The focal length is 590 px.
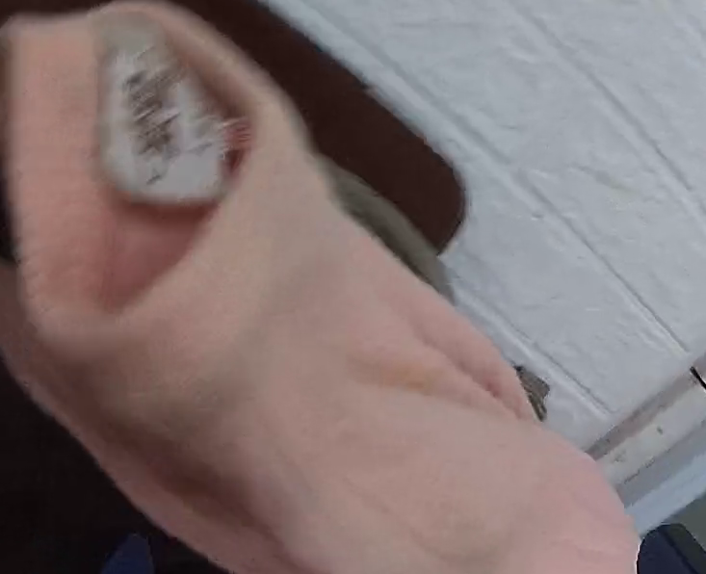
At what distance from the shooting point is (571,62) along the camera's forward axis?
303 mm

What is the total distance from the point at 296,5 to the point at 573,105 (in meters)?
0.167

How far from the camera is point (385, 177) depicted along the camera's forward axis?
0.347 metres

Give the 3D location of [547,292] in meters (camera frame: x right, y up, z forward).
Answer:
(0.123, -0.002, 0.364)

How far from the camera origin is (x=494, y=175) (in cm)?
33.8

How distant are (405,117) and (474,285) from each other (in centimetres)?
11.3

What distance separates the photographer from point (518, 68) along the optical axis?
12.23 inches

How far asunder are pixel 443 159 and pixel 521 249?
2.92 inches

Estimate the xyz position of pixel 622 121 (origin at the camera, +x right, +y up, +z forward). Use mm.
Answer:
(154, 99, 312)

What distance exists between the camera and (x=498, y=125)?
326 mm

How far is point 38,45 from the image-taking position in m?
0.124

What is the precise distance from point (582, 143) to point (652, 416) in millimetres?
206

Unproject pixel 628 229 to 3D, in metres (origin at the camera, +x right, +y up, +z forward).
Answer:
(0.168, 0.038, 0.337)

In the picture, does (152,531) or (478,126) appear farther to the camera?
(478,126)

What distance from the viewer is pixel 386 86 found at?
1.064ft

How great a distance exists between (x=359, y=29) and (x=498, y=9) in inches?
3.05

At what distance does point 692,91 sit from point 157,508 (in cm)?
34.3

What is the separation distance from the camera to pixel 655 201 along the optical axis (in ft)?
1.073

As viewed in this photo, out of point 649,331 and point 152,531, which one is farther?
point 649,331

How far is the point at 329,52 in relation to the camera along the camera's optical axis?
0.321m

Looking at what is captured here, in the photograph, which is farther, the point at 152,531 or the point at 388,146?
the point at 388,146
